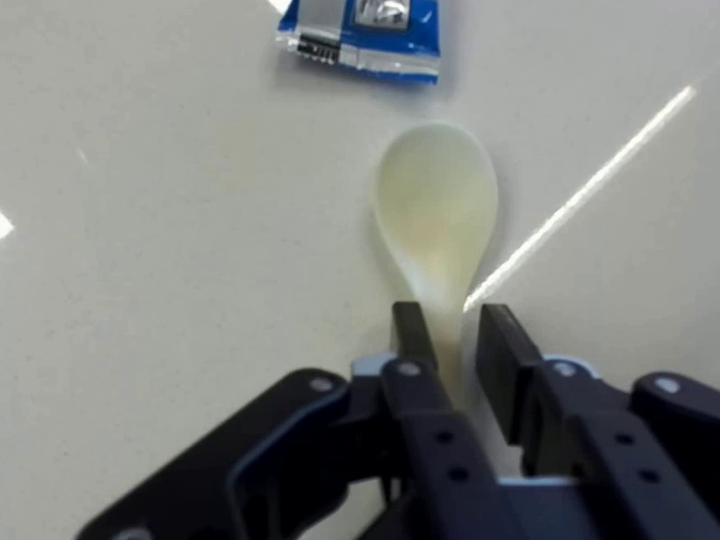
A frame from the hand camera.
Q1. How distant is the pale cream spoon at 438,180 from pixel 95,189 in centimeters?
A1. ~10.2 centimeters

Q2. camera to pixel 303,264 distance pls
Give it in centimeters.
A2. ~17.9 centimeters

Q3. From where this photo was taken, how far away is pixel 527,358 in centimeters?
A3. ~13.7 centimeters

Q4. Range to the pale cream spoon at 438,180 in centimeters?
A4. ~18.7 centimeters

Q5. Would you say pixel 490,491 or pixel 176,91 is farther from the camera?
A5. pixel 176,91

